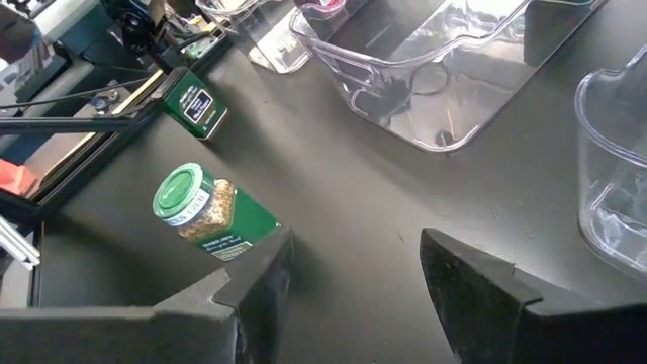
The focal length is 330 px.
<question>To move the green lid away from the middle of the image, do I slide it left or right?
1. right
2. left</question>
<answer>2</answer>
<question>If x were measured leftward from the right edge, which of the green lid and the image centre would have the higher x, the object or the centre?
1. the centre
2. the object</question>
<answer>2</answer>
